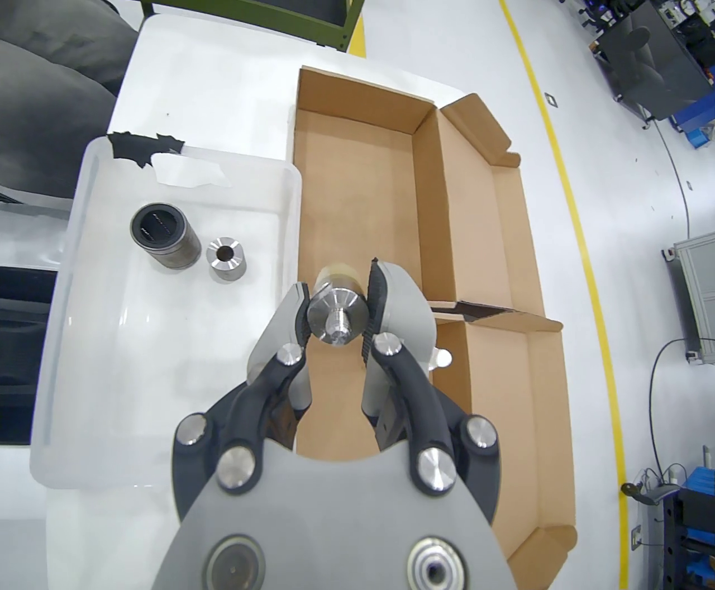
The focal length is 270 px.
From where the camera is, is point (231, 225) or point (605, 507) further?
point (605, 507)

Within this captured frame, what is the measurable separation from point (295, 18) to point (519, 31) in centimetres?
236.7

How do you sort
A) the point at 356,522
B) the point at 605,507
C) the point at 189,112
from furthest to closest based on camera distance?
the point at 605,507, the point at 189,112, the point at 356,522

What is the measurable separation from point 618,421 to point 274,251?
214.2 cm

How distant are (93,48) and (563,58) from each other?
326.7cm

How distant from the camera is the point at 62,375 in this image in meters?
0.262

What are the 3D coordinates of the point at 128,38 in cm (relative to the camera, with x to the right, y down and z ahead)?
(-39.3, -44.3, 42.9)

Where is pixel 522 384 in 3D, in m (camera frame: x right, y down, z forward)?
(0.282, 0.161, 0.416)

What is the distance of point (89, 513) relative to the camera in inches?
9.61

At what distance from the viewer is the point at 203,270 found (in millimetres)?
326

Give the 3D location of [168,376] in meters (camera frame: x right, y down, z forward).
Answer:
(-0.200, 0.102, 0.293)

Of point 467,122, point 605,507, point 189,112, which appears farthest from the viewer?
point 605,507

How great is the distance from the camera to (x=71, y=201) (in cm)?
48.1

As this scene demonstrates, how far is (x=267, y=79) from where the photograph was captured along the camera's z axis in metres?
0.409

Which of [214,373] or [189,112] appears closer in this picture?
[214,373]

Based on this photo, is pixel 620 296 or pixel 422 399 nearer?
pixel 422 399

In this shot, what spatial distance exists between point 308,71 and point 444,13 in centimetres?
206.2

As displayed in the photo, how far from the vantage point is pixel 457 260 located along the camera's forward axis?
0.355 metres

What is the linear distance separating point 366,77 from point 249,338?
48.5 centimetres

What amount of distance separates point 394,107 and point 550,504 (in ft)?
2.245

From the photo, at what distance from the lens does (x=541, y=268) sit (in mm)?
1381

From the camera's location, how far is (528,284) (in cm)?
48.1

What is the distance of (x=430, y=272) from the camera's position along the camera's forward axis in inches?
15.37
